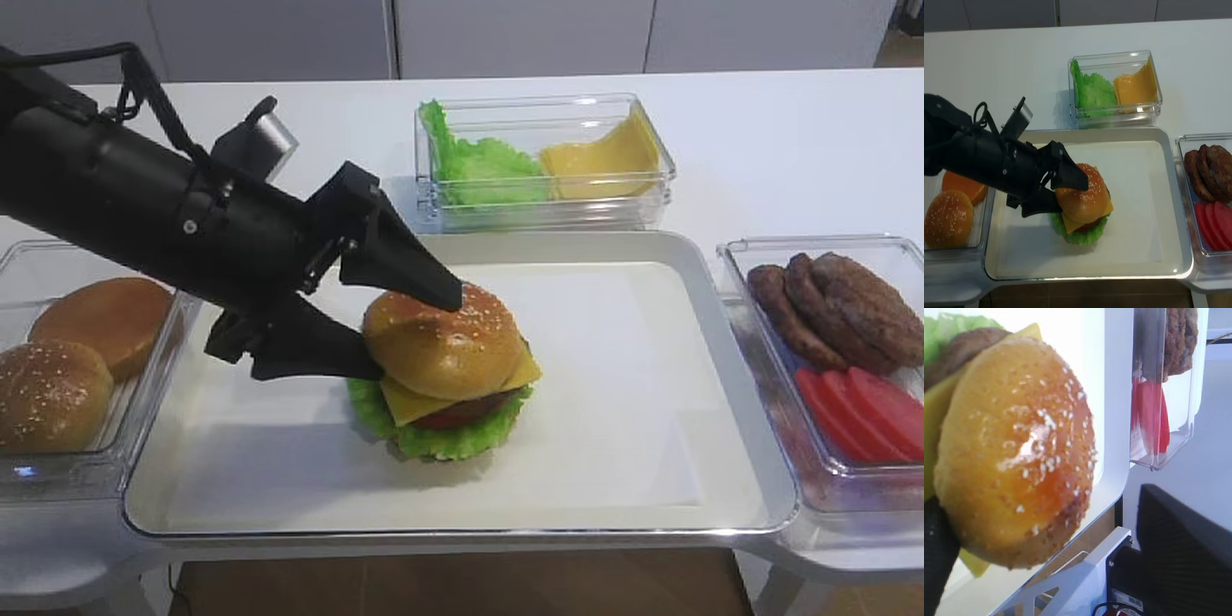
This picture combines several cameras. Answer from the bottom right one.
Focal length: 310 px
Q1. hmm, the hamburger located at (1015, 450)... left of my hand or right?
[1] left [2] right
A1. [1]

